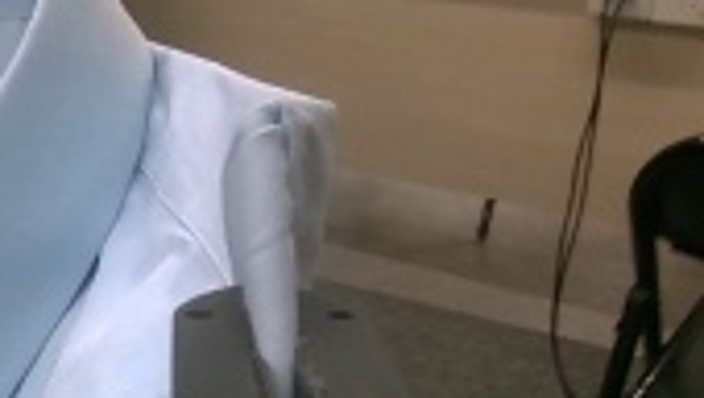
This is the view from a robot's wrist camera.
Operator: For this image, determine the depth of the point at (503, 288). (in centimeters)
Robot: The camera is 181.9 centimeters from the point at (503, 288).
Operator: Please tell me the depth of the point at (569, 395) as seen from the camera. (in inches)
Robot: It's about 60.8 inches away.
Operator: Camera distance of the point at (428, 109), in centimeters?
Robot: Approximately 160.5 centimeters.
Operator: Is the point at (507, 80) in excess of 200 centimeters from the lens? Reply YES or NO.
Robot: NO
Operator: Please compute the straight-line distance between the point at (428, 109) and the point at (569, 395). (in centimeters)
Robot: Around 53.1 centimeters.
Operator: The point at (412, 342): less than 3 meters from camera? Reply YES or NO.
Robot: YES
